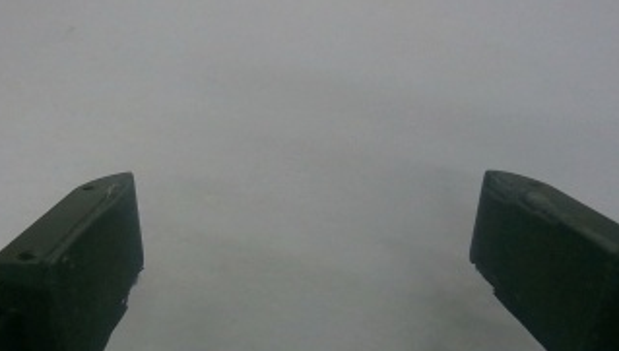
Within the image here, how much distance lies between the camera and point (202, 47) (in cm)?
15.9

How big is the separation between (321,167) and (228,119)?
0.036 m

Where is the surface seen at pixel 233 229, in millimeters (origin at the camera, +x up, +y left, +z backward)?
(-16, 23, -124)

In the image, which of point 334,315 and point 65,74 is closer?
point 334,315

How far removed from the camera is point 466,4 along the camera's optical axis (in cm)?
17.3

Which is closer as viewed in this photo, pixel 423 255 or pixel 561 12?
pixel 423 255

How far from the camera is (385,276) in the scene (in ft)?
0.392

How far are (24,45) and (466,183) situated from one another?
169 millimetres

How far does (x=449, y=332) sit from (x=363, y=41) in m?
0.106

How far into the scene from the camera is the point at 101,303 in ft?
0.245

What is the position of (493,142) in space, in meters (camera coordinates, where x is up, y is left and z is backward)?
(0.011, -0.060, -0.144)

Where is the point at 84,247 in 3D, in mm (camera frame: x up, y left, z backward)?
(-12, 39, -69)

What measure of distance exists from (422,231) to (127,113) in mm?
105

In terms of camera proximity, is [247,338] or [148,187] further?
[148,187]

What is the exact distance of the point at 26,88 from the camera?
14.7cm

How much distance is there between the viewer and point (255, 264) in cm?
11.9

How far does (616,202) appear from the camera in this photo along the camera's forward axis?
13.5 centimetres

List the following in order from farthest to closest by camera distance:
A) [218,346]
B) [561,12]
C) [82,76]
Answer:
[561,12] > [82,76] > [218,346]

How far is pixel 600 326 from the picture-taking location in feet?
0.219

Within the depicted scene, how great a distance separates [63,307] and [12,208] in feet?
0.268

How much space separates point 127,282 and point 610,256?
86mm

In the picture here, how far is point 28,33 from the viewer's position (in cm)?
16.0

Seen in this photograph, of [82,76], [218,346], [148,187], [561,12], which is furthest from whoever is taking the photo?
[561,12]
